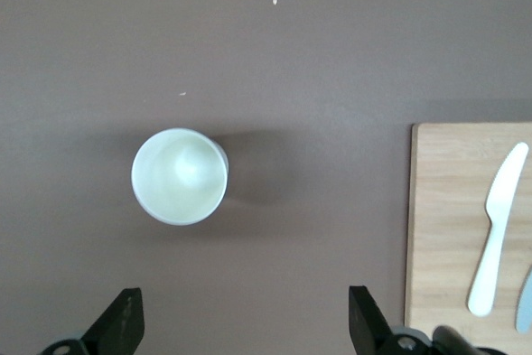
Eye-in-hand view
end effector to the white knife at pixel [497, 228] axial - 16.7 centimetres
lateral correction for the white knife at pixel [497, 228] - right
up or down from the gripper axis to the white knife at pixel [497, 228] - down
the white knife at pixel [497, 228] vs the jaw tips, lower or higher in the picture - higher
